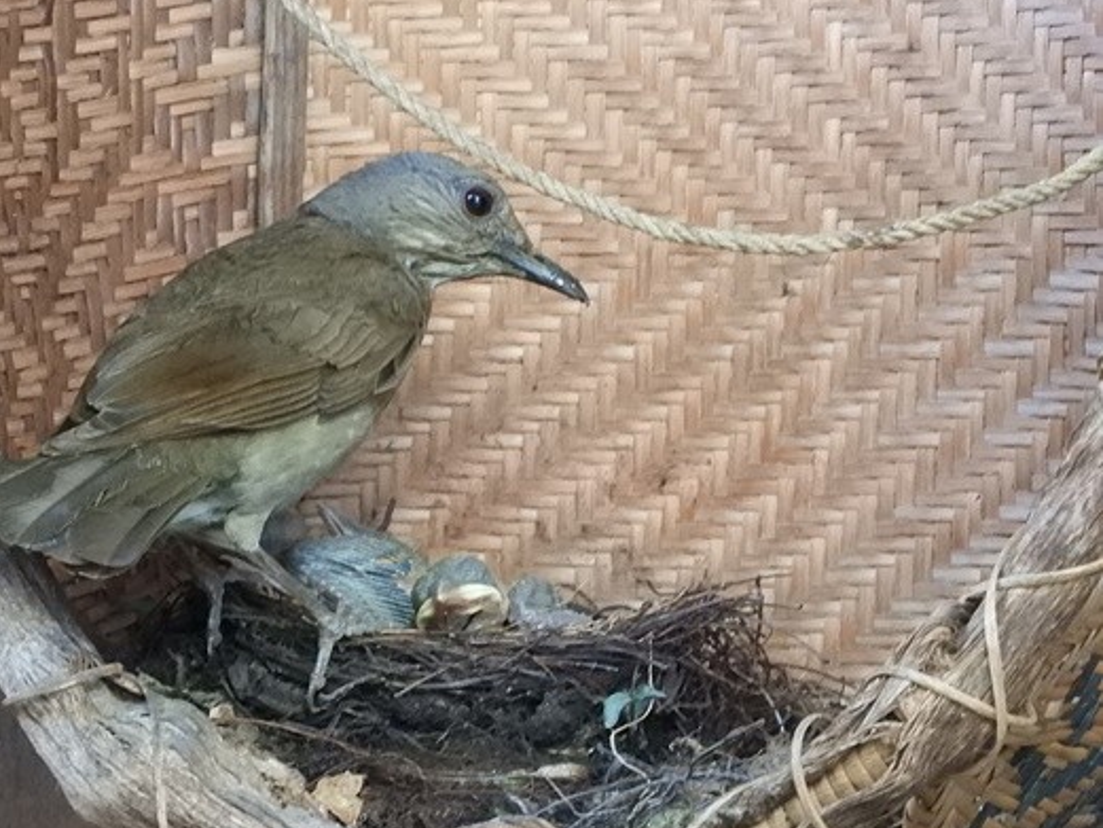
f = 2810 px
From this vantage point, how far off is the bird at x=255, y=369, in meters? Roughly is fine. Format: JSON
=> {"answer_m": 0.54}
